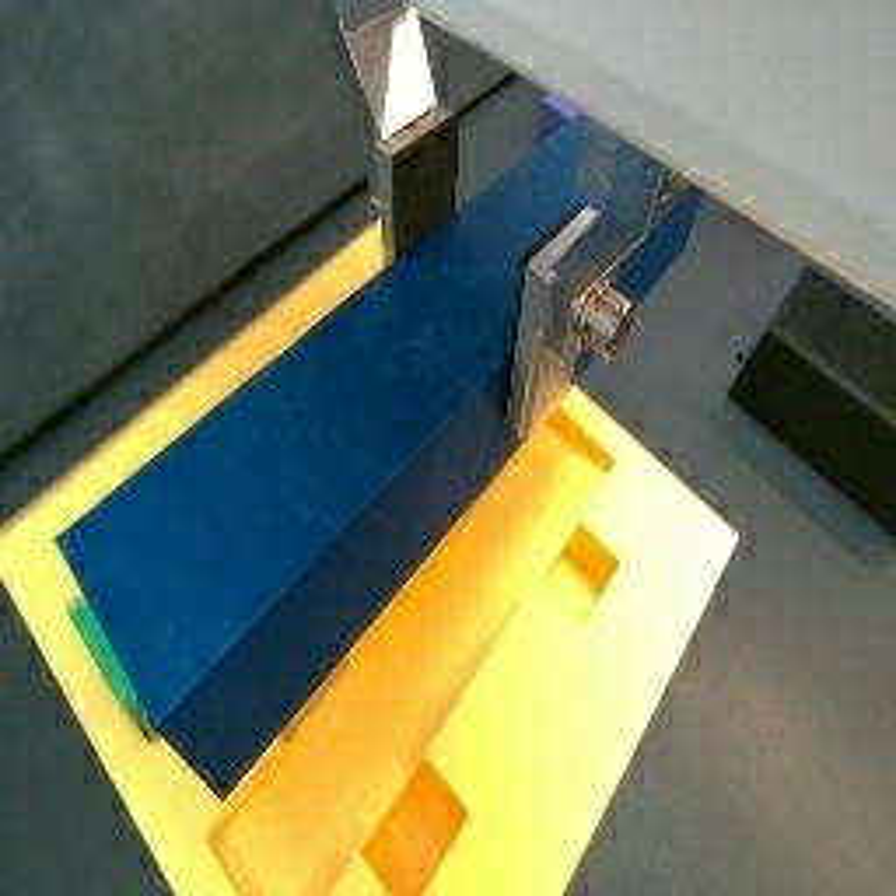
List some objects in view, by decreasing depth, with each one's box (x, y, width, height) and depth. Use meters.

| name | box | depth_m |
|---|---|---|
| purple block | [536, 94, 45, 50] | 0.436 |
| black block | [732, 270, 164, 266] | 0.307 |
| yellow plastic tray | [0, 228, 735, 668] | 0.204 |
| green block | [70, 598, 80, 134] | 0.184 |

